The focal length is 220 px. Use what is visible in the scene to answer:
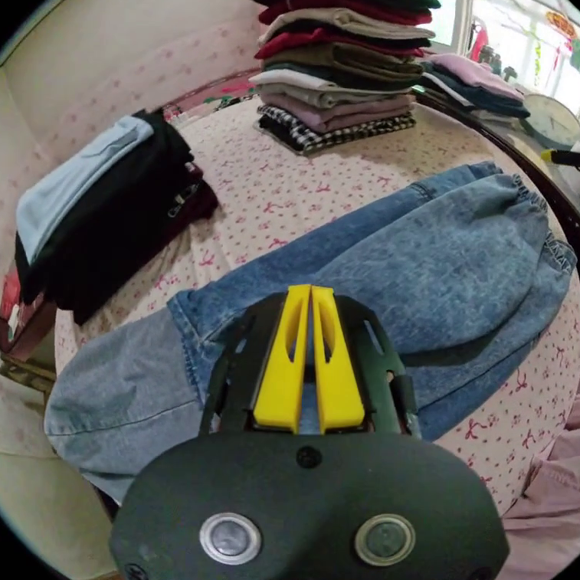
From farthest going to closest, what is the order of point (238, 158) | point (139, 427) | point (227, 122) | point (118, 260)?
point (227, 122)
point (238, 158)
point (118, 260)
point (139, 427)

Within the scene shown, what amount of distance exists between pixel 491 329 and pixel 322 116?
51.4cm

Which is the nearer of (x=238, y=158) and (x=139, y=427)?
(x=139, y=427)

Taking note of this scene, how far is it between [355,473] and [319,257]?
0.28 meters

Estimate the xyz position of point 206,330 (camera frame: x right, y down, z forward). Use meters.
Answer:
(-0.113, 0.054, 0.277)

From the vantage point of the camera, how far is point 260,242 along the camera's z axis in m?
0.36

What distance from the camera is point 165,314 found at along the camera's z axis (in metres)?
0.32

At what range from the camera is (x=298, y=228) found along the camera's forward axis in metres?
0.36

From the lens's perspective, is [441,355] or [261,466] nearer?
[261,466]

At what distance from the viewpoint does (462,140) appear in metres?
0.43

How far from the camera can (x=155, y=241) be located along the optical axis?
37.7 cm

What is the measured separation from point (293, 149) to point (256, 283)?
369 mm

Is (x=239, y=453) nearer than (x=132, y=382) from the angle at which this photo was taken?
Yes

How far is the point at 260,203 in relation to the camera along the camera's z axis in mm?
404

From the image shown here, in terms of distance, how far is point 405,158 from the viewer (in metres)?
0.41

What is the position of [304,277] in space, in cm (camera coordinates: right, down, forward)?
(2.0, -1.7, 29.1)

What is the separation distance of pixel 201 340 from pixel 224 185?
0.36 meters

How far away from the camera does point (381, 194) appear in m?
0.37

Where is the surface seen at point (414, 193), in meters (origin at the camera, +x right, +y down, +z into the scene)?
(0.203, -0.160, 0.296)

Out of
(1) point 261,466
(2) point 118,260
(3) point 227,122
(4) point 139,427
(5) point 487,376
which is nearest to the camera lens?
(1) point 261,466

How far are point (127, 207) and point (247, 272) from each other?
242 millimetres

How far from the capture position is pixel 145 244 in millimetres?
364

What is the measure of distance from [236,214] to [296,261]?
182 millimetres
